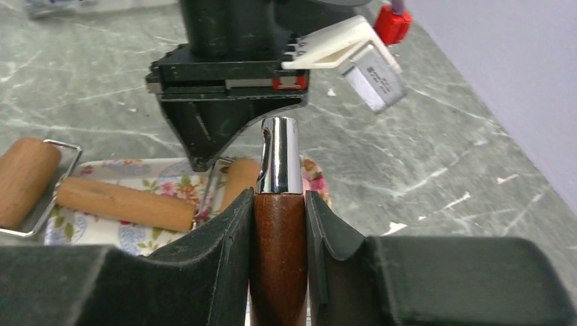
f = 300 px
distance from camera to the spot at (295, 39) (centimeters)	20.7
the spot at (27, 167) observed depth (centimeters)	19.8
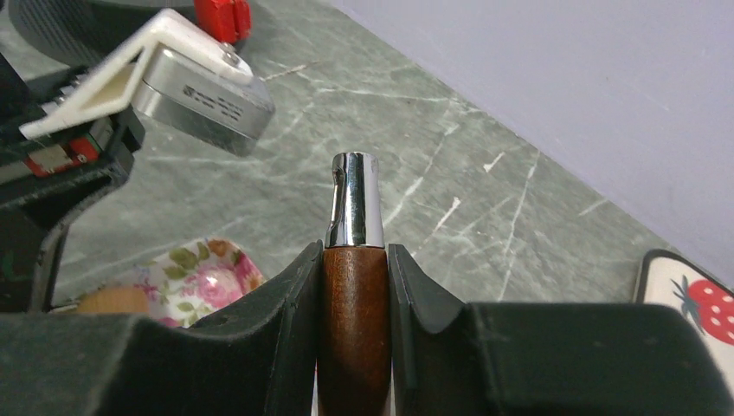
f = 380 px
distance from camera to the spot at (409, 55) (centimeters)	48.8
the spot at (286, 190) observed depth (centimeters)	29.8
